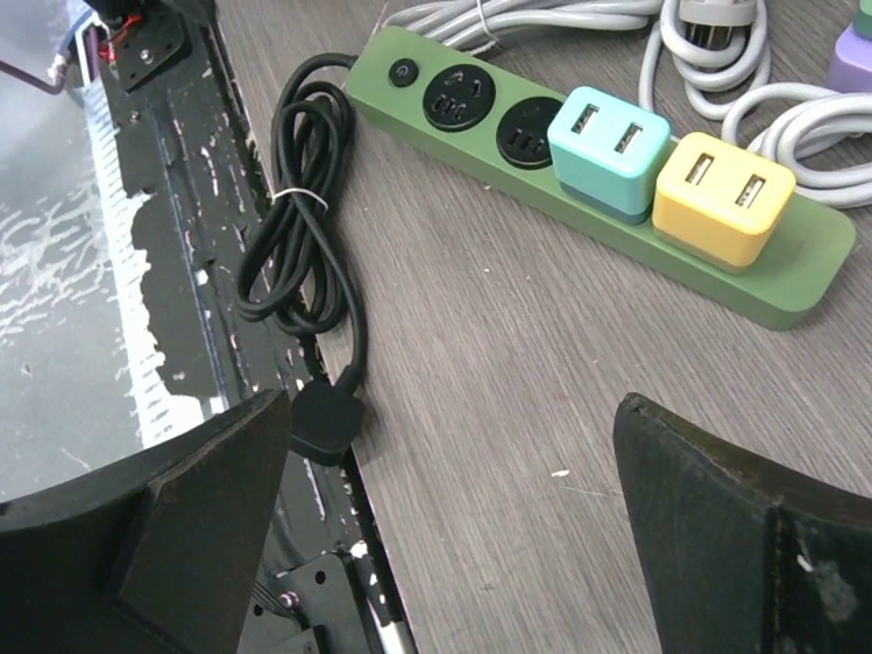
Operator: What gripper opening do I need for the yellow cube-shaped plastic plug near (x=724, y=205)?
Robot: 4.1 cm wide.
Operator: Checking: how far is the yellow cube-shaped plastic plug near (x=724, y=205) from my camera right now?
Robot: Depth: 19.6 cm.
